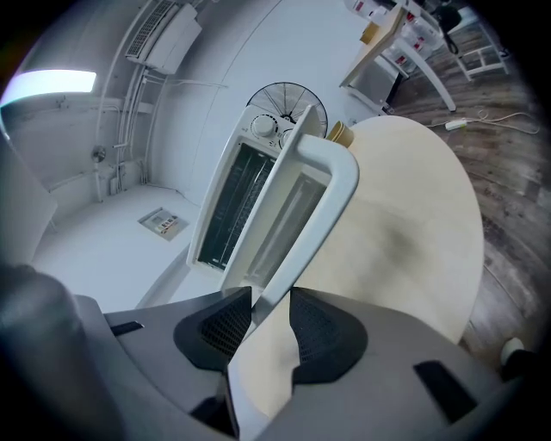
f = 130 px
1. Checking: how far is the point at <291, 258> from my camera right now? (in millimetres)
The point at <291, 258> sits about 92 mm away.
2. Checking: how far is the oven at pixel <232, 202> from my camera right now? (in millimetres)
The oven at pixel <232, 202> sits about 283 mm away.
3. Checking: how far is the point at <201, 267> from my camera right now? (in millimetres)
The point at <201, 267> sits about 313 mm away.
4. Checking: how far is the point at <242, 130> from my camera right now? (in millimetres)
The point at <242, 130> sits about 222 mm away.
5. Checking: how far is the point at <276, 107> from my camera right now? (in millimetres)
The point at <276, 107> sits about 936 mm away.
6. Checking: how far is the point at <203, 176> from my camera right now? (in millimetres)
The point at <203, 176> sits about 1686 mm away.
